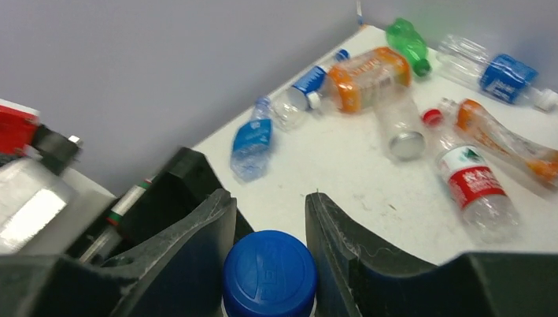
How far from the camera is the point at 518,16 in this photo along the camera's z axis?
0.549m

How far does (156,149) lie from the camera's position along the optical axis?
2.392 feet

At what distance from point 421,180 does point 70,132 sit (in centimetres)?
61.6

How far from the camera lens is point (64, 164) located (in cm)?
13.9

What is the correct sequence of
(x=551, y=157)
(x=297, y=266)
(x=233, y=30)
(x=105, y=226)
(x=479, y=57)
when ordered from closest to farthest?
(x=297, y=266), (x=105, y=226), (x=551, y=157), (x=479, y=57), (x=233, y=30)

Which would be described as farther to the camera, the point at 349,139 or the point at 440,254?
the point at 349,139

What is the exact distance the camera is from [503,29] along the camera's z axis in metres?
0.582

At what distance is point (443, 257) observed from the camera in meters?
0.467

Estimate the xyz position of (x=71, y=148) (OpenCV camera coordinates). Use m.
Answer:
(-0.087, -0.004, 0.142)

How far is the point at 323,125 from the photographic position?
2.235ft

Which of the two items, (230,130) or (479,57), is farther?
(230,130)

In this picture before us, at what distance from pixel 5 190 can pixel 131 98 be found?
570 mm

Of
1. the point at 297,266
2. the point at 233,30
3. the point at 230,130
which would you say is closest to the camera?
the point at 297,266

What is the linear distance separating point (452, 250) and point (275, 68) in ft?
1.777

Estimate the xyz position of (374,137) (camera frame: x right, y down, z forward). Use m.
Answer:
(0.174, -0.038, 0.628)

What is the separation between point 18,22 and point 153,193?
1.580 feet

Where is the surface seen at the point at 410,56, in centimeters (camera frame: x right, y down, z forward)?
(26.1, -20.3, 67.7)

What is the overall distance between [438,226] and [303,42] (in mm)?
524

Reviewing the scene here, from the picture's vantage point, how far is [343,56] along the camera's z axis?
2.450 ft

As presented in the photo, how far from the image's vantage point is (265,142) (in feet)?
2.113

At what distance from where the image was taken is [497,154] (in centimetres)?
50.7

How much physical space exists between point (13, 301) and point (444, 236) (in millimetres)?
531

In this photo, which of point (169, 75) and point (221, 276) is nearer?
point (221, 276)
